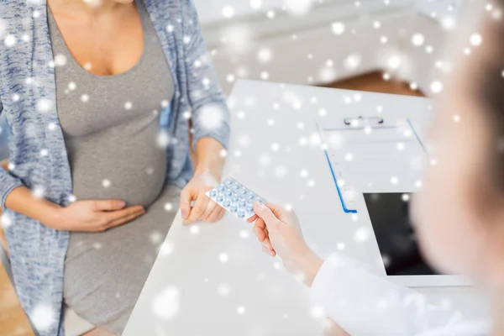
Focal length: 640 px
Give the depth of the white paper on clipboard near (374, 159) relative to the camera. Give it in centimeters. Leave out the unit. 136.8
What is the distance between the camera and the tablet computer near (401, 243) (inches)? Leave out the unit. 46.5
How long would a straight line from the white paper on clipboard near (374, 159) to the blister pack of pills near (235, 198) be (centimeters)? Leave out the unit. 35.9
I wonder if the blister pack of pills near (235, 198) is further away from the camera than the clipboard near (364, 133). no
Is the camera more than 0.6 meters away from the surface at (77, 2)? yes
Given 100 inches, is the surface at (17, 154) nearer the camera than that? yes
